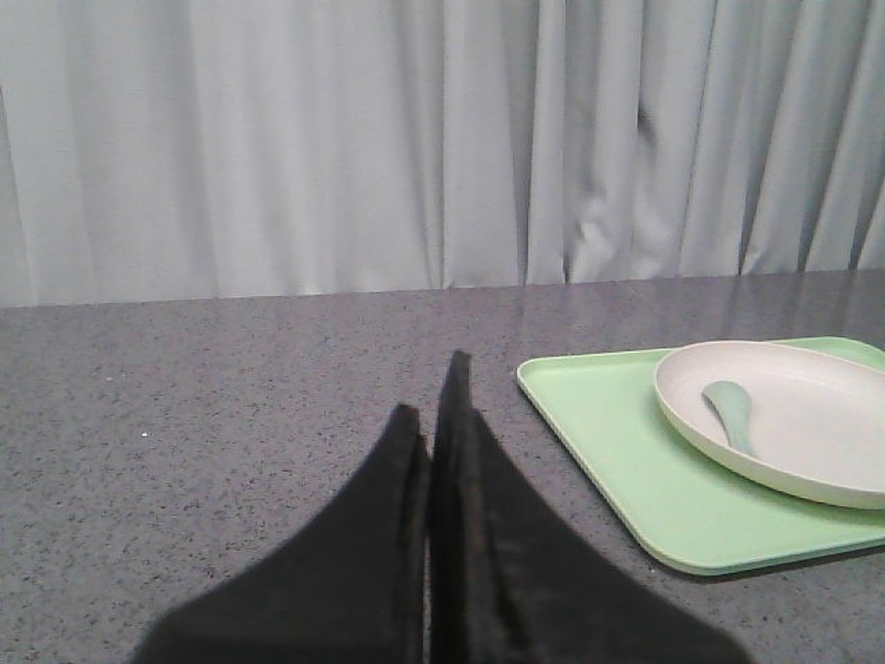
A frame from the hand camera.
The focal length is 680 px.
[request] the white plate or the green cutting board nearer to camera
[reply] The green cutting board
